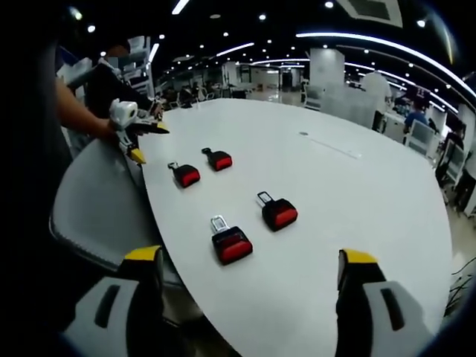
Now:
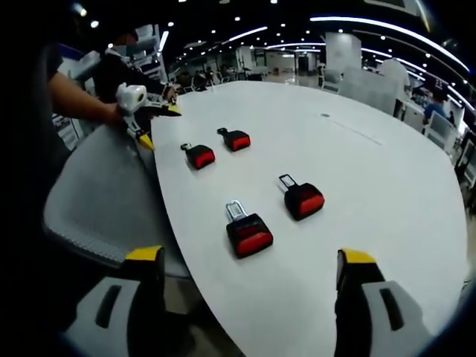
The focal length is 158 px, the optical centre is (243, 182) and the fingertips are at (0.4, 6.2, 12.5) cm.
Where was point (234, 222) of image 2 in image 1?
[218, 234]
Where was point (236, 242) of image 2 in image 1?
[221, 250]
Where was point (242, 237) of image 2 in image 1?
[225, 246]
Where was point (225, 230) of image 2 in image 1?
[211, 241]
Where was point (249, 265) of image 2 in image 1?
[233, 271]
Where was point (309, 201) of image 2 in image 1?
[284, 214]
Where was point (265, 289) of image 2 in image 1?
[248, 291]
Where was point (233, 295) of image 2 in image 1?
[220, 297]
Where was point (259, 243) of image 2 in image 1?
[241, 251]
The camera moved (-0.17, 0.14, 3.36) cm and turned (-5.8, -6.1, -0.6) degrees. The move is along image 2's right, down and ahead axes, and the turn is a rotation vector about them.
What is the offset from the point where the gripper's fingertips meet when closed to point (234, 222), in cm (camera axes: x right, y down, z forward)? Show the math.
Same point in image 1: (218, 234)
Lens distortion: small
Corrected for the turn = (218, 234) rotated by (5.8, 6.1, 0.6) degrees = (235, 216)
Disparity in y = 216 - 222 = -6 px, too small to triangulate
Estimated depth ≈ 20.0 cm
Right of the camera = (x - centre x) * depth / focal length = (234 - 243) * 20.0 / 158 = -1.1 cm
Down from the camera = (y - centre y) * depth / focal length = (222 - 182) * 20.0 / 158 = 5.1 cm
Offset = (right, down, depth) - fingertips = (-1.1, 5.1, 20.0) - (0.4, 6.2, 12.5) = (-1.5, -1.1, 7.5) cm
Would the fingertips close on that exact spot? no
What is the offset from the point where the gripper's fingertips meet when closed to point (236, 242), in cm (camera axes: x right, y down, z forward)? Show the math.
Same point in image 1: (221, 250)
Lens distortion: too large to triangulate
Estimated depth ≈ 17.8 cm
Right of the camera ≈ -0.8 cm
Down from the camera ≈ 7.1 cm
Offset = (right, down, depth) - fingertips = (-0.8, 7.1, 17.8) - (0.4, 6.2, 12.5) = (-1.2, 0.9, 5.3) cm
Would the fingertips close on that exact spot? no
